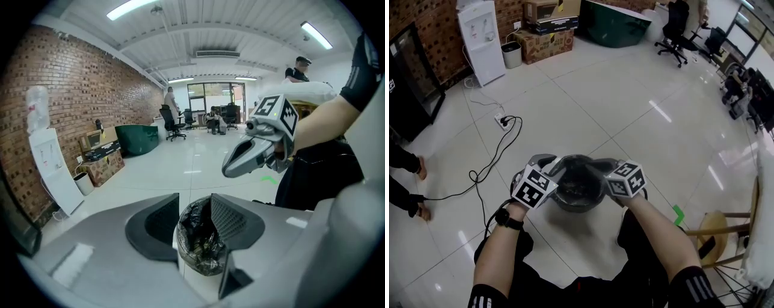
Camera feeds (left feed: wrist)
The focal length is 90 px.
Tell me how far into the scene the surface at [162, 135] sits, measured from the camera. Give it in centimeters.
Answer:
274.4 cm
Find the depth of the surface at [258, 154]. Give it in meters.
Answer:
0.141 m
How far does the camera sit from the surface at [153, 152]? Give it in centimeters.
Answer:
192.6 cm
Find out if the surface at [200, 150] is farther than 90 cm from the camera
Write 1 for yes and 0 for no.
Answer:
1
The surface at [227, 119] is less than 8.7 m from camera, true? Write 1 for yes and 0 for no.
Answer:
1
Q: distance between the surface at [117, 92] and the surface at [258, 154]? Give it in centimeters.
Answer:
269.6 cm
